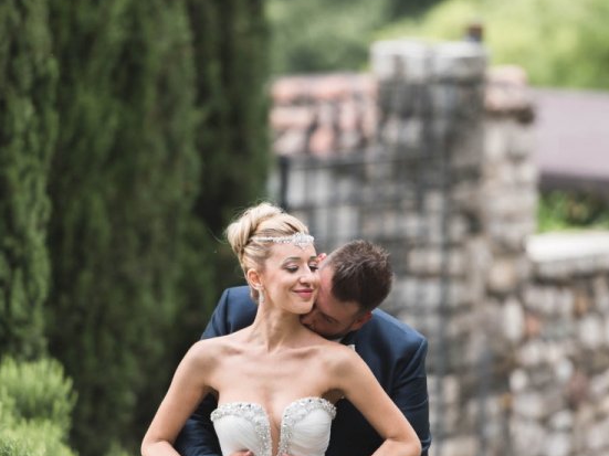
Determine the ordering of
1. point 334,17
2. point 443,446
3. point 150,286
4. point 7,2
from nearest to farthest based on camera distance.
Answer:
1. point 7,2
2. point 150,286
3. point 443,446
4. point 334,17

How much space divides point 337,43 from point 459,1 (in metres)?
3.84

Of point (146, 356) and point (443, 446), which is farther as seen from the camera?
point (443, 446)

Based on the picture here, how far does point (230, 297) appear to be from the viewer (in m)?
7.70

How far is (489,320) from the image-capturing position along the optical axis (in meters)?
17.6

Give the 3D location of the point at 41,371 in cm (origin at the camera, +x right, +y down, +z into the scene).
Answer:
(-90, 49, 975)

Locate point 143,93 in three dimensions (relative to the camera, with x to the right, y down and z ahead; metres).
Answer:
(-0.74, -0.62, 13.06)

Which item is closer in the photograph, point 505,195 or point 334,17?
point 505,195

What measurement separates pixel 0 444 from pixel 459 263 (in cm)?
984

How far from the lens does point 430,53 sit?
55.3 ft

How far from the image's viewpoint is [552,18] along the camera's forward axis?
42710 mm

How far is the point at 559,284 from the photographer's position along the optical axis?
18.4m

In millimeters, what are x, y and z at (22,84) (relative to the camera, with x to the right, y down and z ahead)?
(-1068, -544, 10799)

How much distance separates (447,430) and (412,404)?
9930 millimetres

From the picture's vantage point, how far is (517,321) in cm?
1780

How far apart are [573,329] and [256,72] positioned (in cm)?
391

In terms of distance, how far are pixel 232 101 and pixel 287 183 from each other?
1.92 feet

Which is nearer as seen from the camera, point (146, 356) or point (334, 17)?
point (146, 356)

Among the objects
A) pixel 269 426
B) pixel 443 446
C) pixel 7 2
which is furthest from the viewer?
pixel 443 446

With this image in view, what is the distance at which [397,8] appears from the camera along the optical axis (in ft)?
188

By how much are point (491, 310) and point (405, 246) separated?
935mm

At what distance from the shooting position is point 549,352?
18.3 meters

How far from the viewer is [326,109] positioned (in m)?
18.2
